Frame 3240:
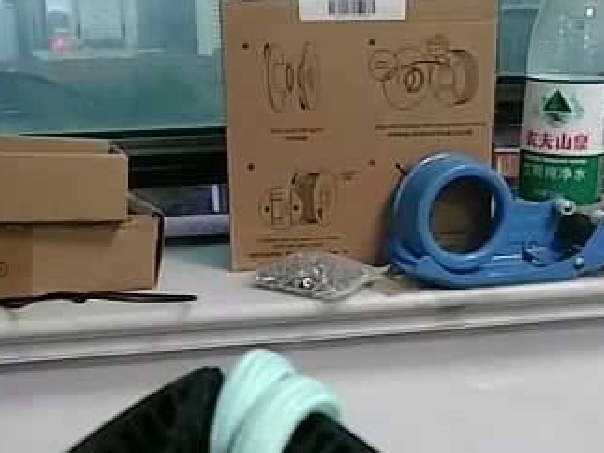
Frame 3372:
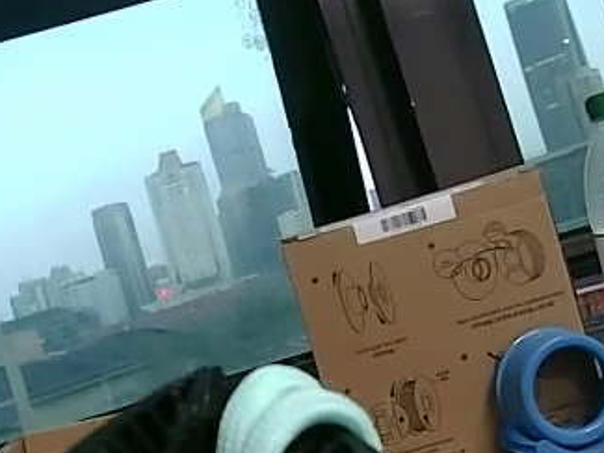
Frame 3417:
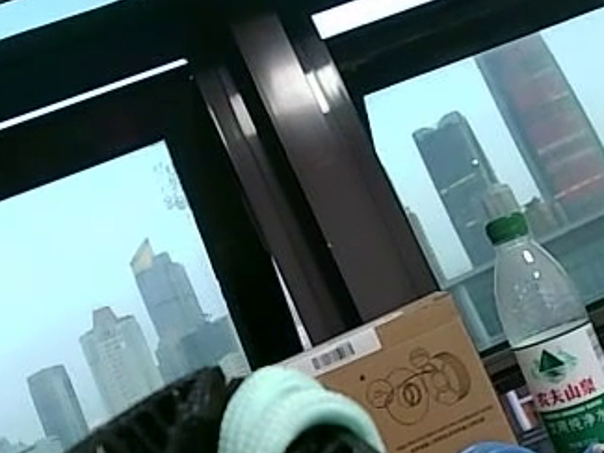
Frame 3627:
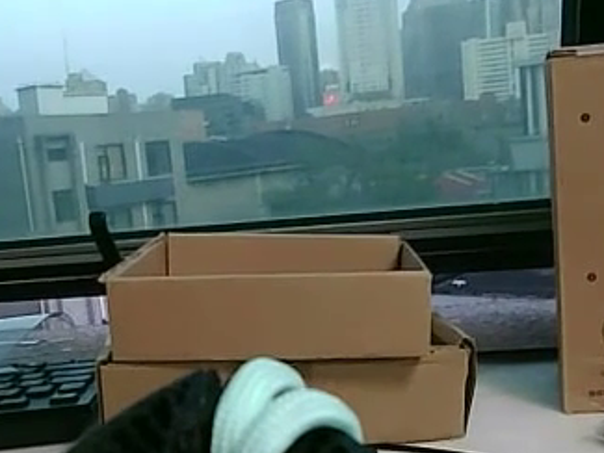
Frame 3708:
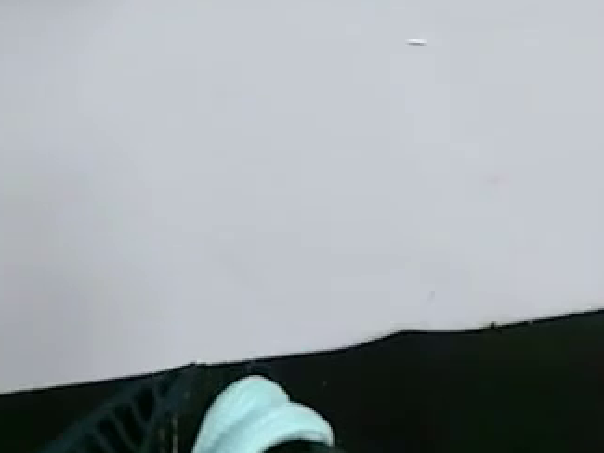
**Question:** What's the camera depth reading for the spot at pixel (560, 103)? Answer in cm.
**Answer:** 45.3

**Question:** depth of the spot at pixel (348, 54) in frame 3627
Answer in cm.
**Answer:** 68.3

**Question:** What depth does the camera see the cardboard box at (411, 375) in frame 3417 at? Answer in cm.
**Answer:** 44.4

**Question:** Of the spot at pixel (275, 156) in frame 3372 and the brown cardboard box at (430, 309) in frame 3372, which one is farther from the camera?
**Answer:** spot at pixel (275, 156) in frame 3372

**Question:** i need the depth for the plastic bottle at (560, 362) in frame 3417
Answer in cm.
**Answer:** 45.0

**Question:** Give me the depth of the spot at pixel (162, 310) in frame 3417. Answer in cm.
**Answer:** 67.8

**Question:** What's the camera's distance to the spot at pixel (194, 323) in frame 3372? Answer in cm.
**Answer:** 65.9

